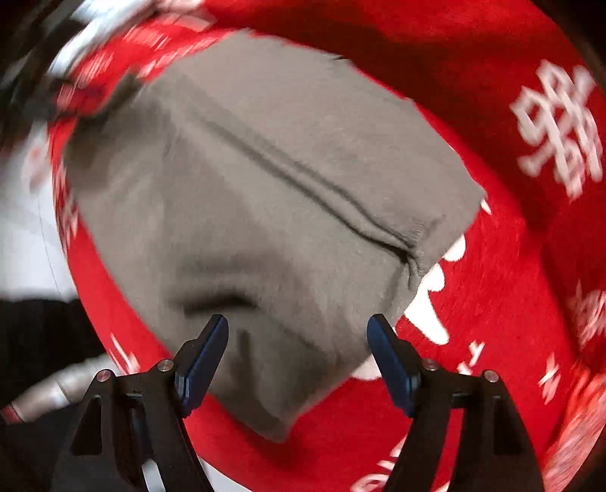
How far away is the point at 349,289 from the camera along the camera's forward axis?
0.521 feet

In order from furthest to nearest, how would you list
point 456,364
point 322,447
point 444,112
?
point 444,112 > point 456,364 > point 322,447

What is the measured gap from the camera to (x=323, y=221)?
169 mm

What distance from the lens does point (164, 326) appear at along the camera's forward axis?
146 mm

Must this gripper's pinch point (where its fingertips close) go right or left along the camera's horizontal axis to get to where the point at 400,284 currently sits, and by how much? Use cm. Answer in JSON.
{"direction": "right", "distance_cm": 7.8}

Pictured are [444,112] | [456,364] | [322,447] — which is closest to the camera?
[322,447]

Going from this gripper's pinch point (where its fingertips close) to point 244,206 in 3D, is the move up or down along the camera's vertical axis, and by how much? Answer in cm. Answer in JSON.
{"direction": "up", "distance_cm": 7.4}

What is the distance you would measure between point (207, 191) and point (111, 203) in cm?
10.5

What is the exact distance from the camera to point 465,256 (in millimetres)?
190

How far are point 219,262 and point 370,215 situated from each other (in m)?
0.114

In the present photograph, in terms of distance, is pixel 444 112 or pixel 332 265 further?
pixel 444 112

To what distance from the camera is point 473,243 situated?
19.5cm

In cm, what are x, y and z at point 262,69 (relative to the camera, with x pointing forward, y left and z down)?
(21.4, 4.2, -23.3)

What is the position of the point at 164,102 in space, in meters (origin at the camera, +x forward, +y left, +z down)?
(0.186, 0.149, -0.174)

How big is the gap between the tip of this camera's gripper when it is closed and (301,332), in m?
0.026

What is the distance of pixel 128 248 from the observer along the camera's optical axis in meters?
0.155

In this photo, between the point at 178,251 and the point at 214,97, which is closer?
the point at 178,251

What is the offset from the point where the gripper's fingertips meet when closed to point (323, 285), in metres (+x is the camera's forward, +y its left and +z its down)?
(0.027, -0.017, -0.018)

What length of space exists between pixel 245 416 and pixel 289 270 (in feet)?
0.371

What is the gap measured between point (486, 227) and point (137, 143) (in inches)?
15.59

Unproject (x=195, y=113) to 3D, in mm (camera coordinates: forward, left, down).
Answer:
(181, 100, -142)

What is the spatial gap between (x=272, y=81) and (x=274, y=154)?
0.403ft

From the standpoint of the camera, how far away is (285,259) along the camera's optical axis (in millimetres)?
156

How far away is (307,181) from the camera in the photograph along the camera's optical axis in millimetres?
171

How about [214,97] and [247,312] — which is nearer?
[247,312]

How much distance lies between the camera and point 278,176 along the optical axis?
0.571 ft

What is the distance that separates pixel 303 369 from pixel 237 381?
0.156 feet
